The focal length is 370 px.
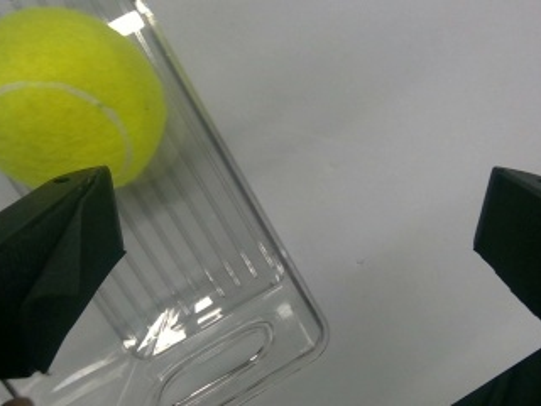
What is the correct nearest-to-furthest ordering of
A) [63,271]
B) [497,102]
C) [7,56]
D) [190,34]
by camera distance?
[63,271]
[7,56]
[190,34]
[497,102]

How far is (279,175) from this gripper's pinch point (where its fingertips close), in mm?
85

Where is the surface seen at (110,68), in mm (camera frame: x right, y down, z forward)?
(-52, -44, 122)

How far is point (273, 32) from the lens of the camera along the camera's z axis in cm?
18.2

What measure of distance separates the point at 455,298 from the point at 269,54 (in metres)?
0.174

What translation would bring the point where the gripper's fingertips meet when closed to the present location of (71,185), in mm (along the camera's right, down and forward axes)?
(-49, 1, -32)

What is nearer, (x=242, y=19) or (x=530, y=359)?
(x=242, y=19)

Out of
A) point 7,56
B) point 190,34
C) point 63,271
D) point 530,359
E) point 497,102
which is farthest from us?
point 530,359

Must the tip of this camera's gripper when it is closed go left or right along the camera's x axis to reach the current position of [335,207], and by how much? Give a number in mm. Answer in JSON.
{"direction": "right", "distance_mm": 27}

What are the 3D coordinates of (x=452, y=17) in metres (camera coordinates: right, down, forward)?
(0.097, -0.099, 0.191)

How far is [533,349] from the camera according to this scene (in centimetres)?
22.5

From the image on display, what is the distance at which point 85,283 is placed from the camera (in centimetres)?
7.5

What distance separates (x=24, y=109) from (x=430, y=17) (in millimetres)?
190

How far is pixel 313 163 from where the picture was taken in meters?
0.193

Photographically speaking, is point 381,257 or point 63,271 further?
point 381,257

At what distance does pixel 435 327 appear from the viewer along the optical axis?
0.215 metres

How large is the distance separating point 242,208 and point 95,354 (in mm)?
108

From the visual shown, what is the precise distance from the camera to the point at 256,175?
0.191m

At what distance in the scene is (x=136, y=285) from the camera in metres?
0.191

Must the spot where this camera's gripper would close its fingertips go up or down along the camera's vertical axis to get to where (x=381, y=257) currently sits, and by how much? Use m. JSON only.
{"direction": "down", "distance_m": 0.035}

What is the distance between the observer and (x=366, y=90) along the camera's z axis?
0.191 metres

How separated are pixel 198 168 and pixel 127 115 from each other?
0.206 feet

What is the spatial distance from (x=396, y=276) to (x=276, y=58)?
136mm

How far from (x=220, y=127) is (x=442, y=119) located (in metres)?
0.120

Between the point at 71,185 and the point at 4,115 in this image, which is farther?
the point at 4,115

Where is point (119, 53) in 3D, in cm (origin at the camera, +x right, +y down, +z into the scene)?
(-5.1, -5.1, 12.5)

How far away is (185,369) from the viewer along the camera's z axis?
200 millimetres
